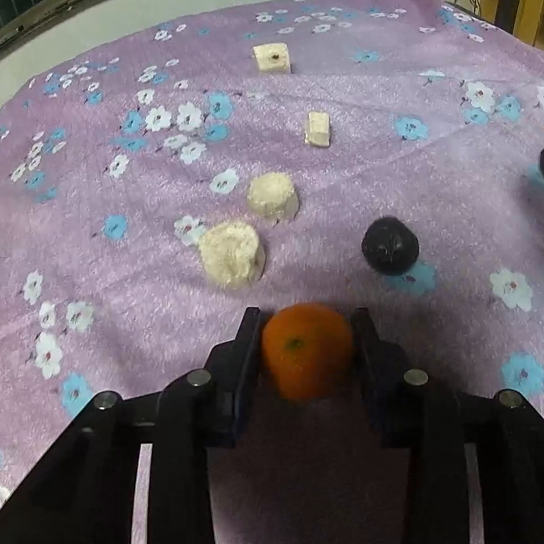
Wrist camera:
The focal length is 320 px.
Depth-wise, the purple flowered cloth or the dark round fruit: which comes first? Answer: The dark round fruit.
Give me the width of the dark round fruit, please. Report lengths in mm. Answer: Roughly 25 millimetres.
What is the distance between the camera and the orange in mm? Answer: Roughly 91 millimetres.
